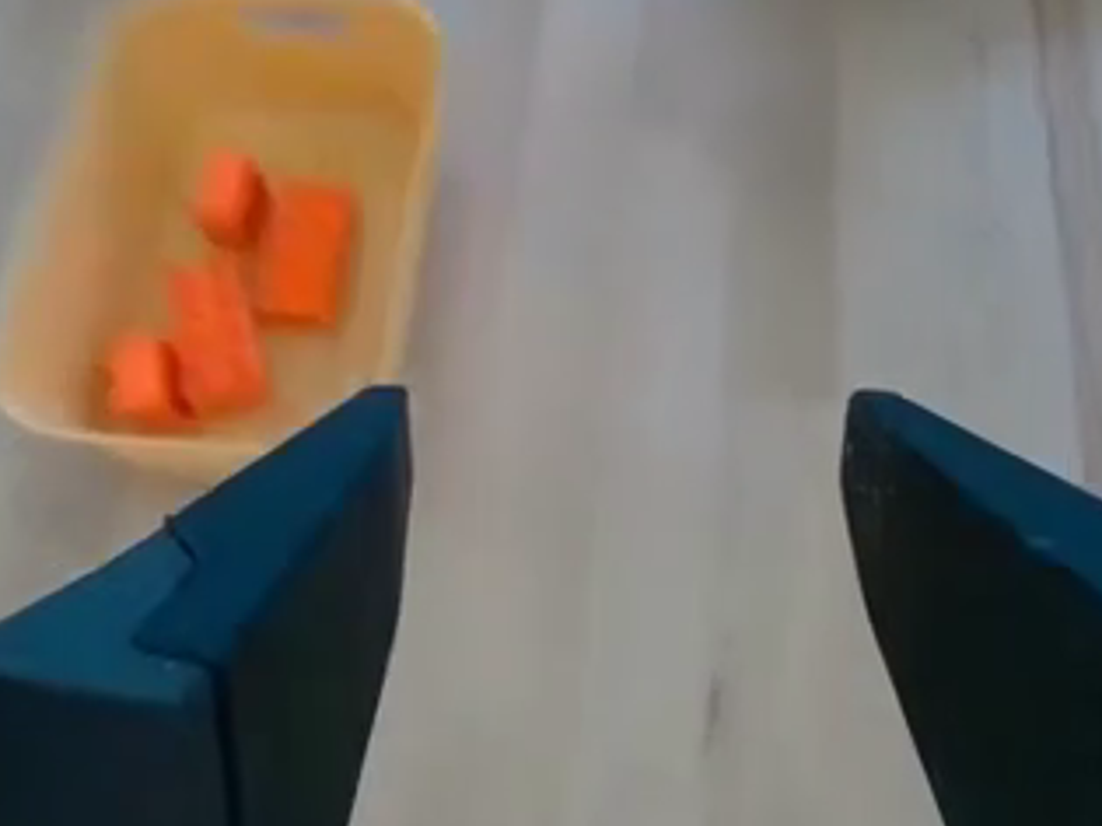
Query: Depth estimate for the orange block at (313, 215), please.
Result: 49.3 cm
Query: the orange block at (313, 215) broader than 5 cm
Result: No
